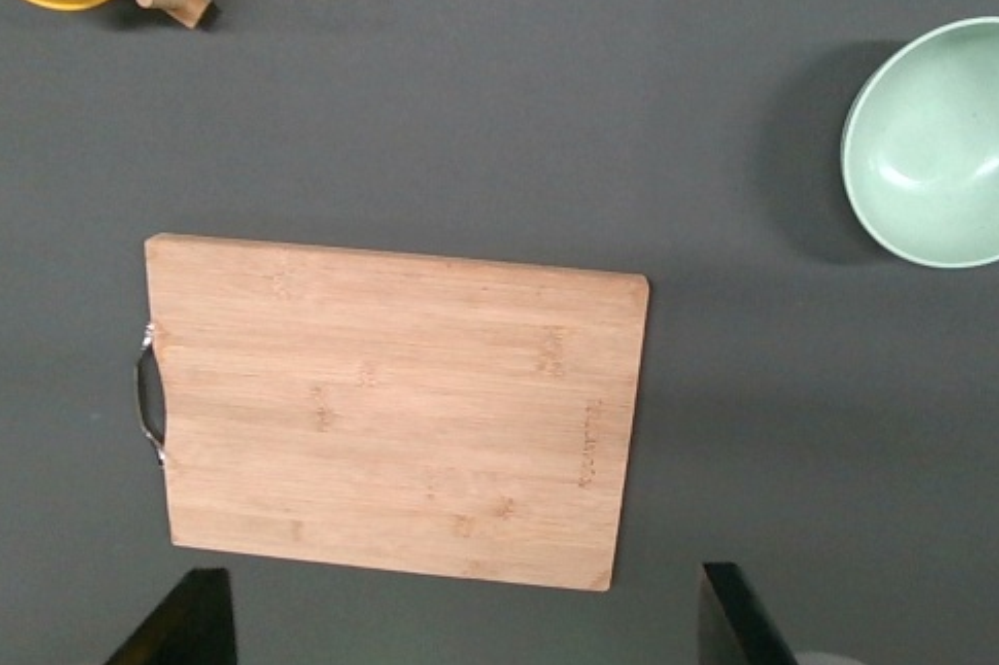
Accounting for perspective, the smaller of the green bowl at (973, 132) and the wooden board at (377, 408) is the green bowl.
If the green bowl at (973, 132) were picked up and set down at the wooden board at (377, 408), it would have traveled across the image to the left.
